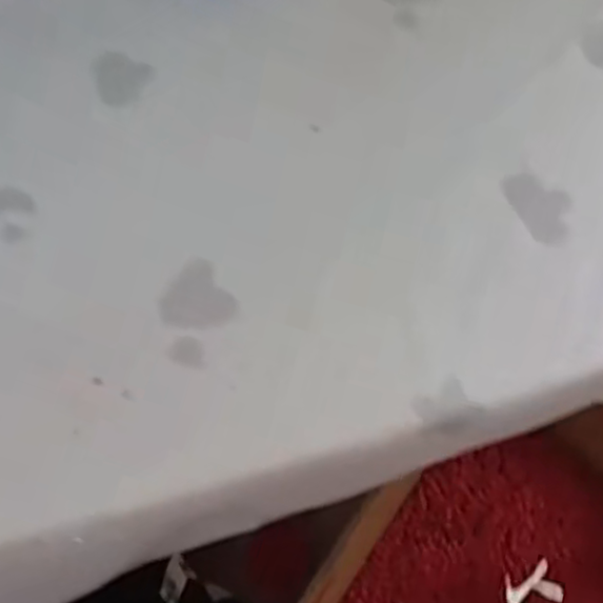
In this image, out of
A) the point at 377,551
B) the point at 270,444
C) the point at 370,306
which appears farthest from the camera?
the point at 377,551

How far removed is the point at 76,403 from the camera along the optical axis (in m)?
0.407

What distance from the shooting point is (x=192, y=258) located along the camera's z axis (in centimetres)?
46.3

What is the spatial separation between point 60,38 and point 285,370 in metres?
0.322

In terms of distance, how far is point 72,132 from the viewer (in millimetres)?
519

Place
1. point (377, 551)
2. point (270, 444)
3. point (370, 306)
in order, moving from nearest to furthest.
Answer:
point (270, 444) < point (370, 306) < point (377, 551)

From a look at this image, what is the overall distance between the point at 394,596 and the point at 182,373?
35.0 cm

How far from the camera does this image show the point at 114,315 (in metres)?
0.441

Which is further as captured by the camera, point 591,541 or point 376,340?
point 591,541

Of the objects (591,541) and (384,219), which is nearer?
(384,219)

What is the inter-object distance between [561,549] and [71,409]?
527 millimetres

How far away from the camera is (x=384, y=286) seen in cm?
44.1

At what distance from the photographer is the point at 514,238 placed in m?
0.457

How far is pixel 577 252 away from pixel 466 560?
34.9 cm

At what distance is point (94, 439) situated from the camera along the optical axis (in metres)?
0.393

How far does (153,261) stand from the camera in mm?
461

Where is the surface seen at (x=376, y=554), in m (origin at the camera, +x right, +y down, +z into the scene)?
(0.069, 0.232, 0.650)

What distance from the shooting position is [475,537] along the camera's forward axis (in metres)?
0.678

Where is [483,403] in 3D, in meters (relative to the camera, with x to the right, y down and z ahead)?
(0.100, 0.056, 0.395)

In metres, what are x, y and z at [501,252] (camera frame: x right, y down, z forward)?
(0.123, -0.029, 0.452)

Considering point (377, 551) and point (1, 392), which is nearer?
point (1, 392)

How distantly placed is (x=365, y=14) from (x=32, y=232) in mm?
293

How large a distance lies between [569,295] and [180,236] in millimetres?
241
